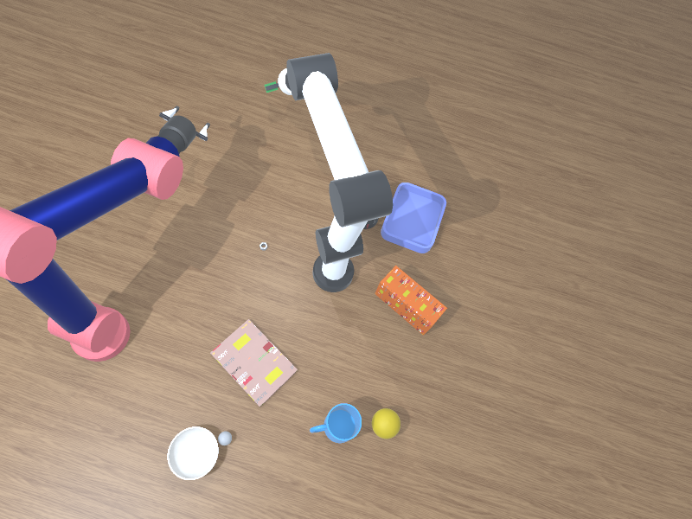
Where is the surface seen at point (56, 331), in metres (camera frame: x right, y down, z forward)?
(-0.633, 0.158, 1.021)

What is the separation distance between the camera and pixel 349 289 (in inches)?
50.18

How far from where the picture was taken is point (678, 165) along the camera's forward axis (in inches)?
62.19

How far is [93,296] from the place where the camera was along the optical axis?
119.6 centimetres

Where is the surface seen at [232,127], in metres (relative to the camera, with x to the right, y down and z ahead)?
(-0.355, -0.412, 1.457)

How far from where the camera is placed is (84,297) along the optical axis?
96.3 cm

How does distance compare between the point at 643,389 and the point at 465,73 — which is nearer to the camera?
the point at 643,389

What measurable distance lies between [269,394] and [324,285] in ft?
1.009

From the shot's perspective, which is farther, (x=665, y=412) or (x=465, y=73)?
(x=465, y=73)

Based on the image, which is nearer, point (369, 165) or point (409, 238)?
point (409, 238)

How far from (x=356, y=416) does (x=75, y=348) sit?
683 mm

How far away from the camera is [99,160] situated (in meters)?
1.361

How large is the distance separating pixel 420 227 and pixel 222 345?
25.49 inches

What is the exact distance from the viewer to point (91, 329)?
1008 mm

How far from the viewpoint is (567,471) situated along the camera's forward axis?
3.730 ft

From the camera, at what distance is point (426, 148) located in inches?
59.09

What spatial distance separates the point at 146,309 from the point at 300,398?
1.495ft
